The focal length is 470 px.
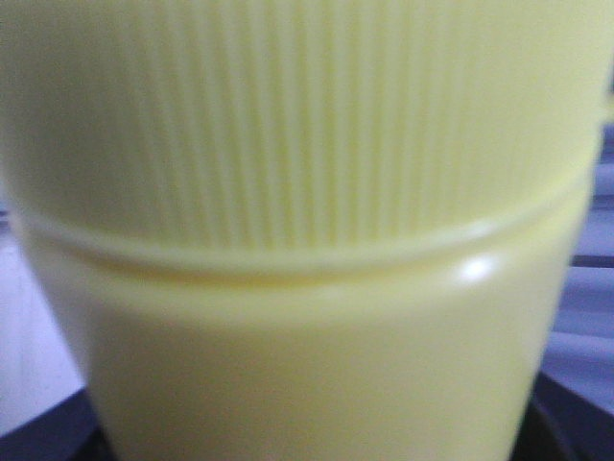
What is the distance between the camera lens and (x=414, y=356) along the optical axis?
0.068 m

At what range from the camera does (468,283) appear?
8.5 cm

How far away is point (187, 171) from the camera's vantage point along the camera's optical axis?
6.3 centimetres

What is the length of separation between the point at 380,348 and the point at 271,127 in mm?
35

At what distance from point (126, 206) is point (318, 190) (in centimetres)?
2.7

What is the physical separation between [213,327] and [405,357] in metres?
0.027

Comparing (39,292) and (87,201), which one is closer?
(87,201)

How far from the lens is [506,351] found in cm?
7.4

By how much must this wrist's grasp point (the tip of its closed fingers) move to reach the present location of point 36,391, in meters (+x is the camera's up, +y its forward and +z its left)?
(-0.048, 0.104, 0.127)

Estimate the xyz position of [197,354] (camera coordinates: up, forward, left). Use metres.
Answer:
(-0.018, 0.062, 0.014)

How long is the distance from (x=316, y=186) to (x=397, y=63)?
0.021m

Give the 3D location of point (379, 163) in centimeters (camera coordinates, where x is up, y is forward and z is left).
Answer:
(0.8, 6.9, -1.1)

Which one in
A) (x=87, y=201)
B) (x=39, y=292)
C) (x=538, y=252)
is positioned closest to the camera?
(x=87, y=201)

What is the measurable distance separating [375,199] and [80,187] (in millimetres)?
41

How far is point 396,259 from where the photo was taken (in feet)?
0.278

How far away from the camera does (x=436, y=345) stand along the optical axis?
7.5 centimetres

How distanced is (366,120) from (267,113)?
0.015m

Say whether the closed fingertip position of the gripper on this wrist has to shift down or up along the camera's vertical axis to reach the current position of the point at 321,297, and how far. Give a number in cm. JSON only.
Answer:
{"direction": "up", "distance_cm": 2.0}

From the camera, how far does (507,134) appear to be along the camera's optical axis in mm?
70

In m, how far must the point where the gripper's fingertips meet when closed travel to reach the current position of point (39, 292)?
0.165

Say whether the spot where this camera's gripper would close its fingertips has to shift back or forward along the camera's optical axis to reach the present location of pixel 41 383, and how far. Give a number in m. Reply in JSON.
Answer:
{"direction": "forward", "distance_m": 0.106}

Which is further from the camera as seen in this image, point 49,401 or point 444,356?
point 49,401

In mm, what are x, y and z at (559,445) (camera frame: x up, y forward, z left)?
(-29, 61, -33)

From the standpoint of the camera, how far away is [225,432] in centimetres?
6.1

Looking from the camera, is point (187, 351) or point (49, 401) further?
point (49, 401)

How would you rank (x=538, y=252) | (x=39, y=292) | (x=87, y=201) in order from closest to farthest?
(x=87, y=201) → (x=538, y=252) → (x=39, y=292)

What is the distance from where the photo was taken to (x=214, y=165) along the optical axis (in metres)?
0.064
